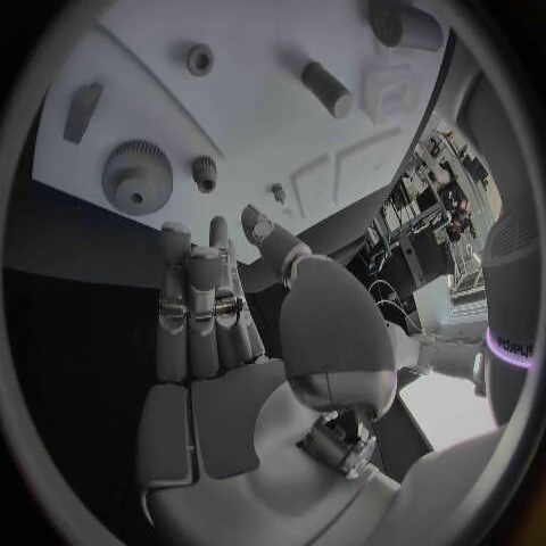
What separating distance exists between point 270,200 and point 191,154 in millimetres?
118

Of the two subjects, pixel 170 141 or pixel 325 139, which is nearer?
pixel 170 141

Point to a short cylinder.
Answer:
[327,87]

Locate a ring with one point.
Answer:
(200, 58)

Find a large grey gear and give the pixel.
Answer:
[137, 175]

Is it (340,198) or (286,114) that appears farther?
(340,198)

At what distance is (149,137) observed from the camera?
0.074 meters

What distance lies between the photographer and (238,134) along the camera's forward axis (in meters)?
0.097

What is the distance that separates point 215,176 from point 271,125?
57mm

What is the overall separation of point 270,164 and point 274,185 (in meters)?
0.034

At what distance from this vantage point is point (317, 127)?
116mm

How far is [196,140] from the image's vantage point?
9.6 centimetres

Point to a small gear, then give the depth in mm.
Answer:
(205, 171), 108 mm

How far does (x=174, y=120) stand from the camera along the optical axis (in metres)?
0.075

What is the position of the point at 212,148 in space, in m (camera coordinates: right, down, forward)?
(-0.047, -0.084, 0.108)

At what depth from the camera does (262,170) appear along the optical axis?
0.150m

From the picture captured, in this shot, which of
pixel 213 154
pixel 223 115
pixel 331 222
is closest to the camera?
pixel 223 115

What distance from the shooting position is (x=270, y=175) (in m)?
0.162

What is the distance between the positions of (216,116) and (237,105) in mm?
15

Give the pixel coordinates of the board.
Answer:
(239, 114)

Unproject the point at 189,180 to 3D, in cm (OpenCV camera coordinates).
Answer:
(-7.5, -7.0, 12.5)

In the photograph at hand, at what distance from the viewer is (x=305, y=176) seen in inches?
6.77
